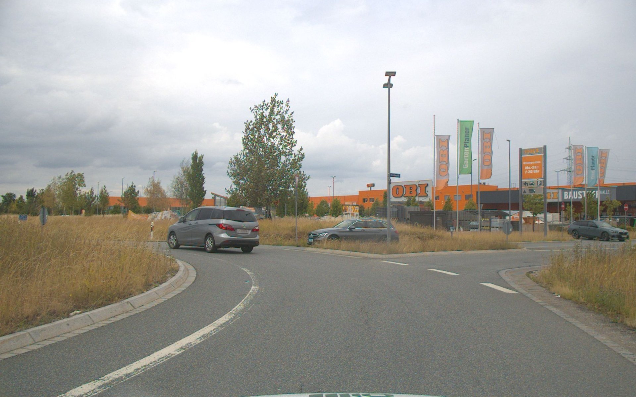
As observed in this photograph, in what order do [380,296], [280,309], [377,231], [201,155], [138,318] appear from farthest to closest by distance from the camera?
1. [201,155]
2. [377,231]
3. [380,296]
4. [280,309]
5. [138,318]

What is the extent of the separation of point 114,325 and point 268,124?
126 feet

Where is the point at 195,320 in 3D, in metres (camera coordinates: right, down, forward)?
(-1.72, 1.60, 7.19)

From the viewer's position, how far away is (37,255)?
1117 centimetres

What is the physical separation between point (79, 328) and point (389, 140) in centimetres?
1773

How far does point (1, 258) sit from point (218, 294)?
14.2ft

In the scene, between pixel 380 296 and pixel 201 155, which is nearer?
pixel 380 296

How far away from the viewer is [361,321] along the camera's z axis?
24.2ft

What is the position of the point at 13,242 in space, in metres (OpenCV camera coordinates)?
(-6.05, 0.89, 10.43)

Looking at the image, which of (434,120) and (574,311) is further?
(434,120)

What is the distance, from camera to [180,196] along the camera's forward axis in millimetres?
56934

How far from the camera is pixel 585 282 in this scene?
422 inches

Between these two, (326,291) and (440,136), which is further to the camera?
(440,136)

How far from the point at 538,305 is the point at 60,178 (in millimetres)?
71058

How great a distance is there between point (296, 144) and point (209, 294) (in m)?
36.5

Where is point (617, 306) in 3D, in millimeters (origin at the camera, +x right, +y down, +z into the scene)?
(4704, 1690, 8552)

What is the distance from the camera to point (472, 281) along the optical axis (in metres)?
12.0

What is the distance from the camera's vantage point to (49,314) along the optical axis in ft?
21.8

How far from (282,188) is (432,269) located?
104ft

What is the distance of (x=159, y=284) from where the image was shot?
388 inches

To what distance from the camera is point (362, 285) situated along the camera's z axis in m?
11.0

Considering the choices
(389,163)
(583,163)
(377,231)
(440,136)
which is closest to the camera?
(389,163)

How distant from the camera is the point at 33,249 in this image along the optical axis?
11.6 m
